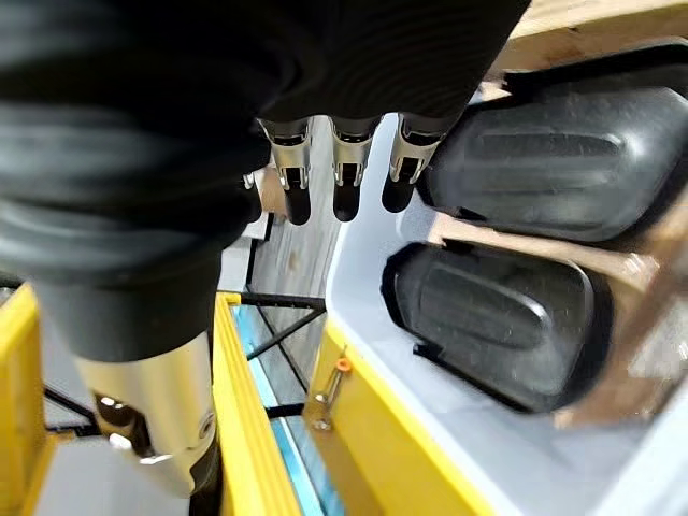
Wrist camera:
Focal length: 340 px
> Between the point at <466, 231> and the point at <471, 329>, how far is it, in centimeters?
Around 9.9 cm.
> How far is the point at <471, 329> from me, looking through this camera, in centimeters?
Roughly 32.8 cm from the viewpoint.
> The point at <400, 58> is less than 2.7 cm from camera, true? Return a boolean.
false
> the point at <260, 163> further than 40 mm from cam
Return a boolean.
true
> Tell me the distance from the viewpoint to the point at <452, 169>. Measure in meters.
0.358 m, roughly.
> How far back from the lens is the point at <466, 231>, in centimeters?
The camera is 34.6 cm from the point at <466, 231>.
